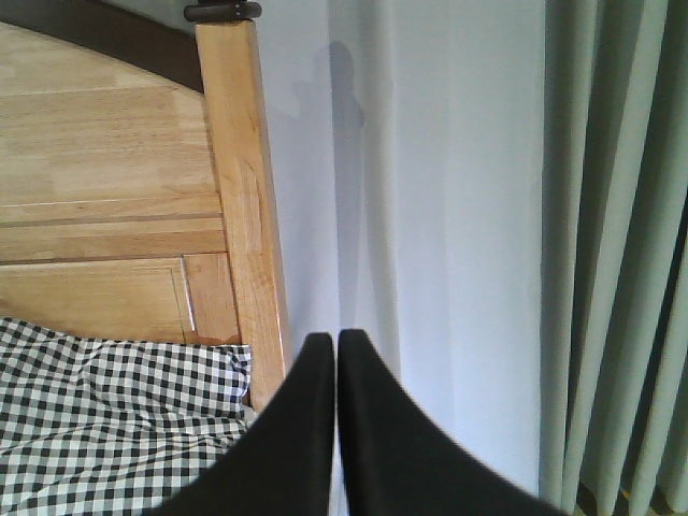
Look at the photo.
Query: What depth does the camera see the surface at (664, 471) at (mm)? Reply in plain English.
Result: The camera is 1143 millimetres from the surface at (664, 471).
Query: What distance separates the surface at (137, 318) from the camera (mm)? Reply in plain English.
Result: 788 millimetres.
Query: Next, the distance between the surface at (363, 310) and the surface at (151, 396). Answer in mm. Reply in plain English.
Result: Looks like 342 millimetres.
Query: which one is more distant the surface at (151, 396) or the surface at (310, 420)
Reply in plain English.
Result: The surface at (151, 396) is further.
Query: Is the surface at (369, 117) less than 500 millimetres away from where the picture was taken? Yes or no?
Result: no
